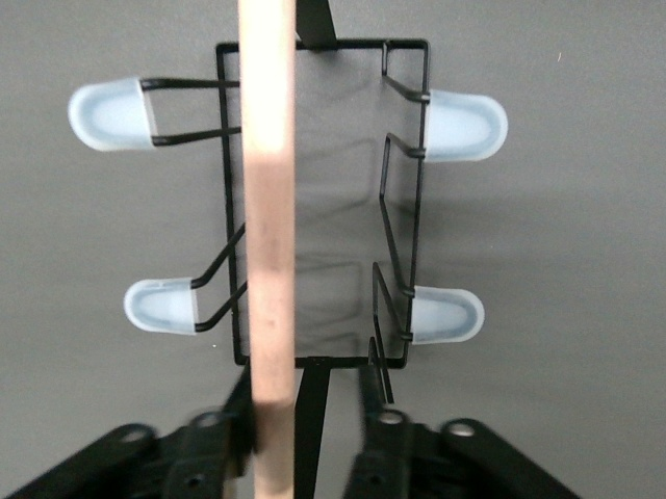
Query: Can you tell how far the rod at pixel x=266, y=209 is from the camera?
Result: 9.9 cm
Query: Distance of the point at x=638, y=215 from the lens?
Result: 27.4 cm
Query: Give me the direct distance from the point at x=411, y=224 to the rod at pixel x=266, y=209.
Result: 19.7 cm
